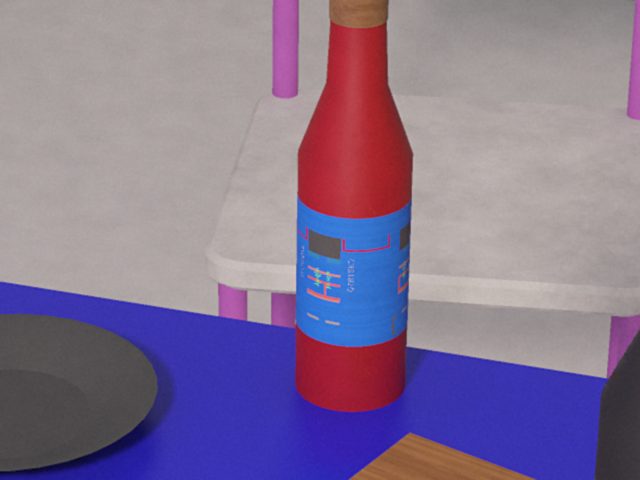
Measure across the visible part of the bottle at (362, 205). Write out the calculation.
Physical span: about 6.0 cm
Endpoints: (297, 205), (411, 206)
Span in pixels = sqrt((411 - 297)^2 + (206 - 205)^2) = 114 px
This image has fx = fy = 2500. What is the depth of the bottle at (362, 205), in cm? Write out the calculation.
Depth = focal length * physical span / span in pixels = 2500 * 6.0 / 114 = 131.6 cm
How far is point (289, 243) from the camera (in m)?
2.382
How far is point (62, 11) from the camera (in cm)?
411.7
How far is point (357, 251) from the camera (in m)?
1.289
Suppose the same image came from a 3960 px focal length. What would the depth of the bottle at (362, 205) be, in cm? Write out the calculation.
Depth = focal length * physical span / span in pixels = 3960 * 6.0 / 114 = 208.4 cm
